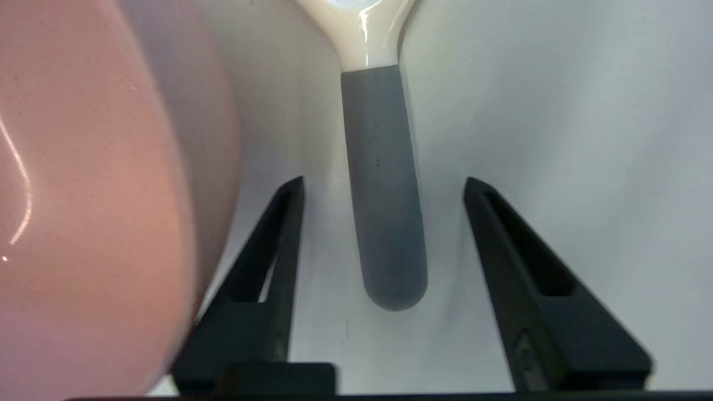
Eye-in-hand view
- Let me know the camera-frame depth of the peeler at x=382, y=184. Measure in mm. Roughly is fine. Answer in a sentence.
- The peeler at x=382, y=184 appears at a camera distance of 120mm.
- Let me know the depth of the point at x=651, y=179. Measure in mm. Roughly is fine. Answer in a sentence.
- The point at x=651, y=179 appears at a camera distance of 118mm.
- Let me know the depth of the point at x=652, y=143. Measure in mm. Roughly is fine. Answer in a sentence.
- The point at x=652, y=143 appears at a camera distance of 113mm.
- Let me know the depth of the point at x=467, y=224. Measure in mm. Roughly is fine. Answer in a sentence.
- The point at x=467, y=224 appears at a camera distance of 134mm.
